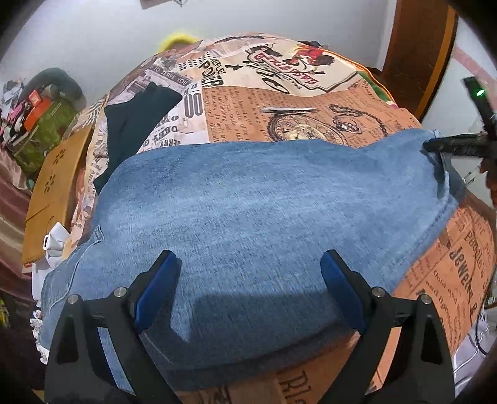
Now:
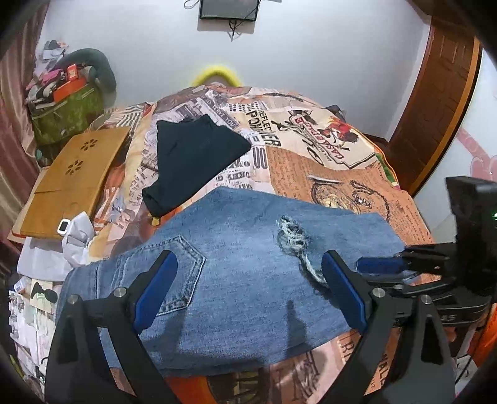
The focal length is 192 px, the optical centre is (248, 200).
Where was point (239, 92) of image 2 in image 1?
[189, 49]
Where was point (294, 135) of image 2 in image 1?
[246, 70]
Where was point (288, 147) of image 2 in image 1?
[234, 83]
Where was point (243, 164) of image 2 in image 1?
[171, 118]
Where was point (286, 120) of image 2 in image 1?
[244, 60]
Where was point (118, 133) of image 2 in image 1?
[83, 134]
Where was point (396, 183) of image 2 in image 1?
[392, 102]
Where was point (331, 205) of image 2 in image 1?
[298, 138]
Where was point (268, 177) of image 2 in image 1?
[203, 124]
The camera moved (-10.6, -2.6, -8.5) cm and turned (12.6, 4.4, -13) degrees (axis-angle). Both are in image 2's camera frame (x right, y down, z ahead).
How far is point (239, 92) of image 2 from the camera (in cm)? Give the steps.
Match in image 1: (189, 49)
Lens distortion: too large to triangulate
Depth ≈ 70.0 cm
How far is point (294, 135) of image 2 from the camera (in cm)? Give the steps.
Match in image 1: (246, 70)
Lens distortion: too large to triangulate
Depth ≈ 49.7 cm
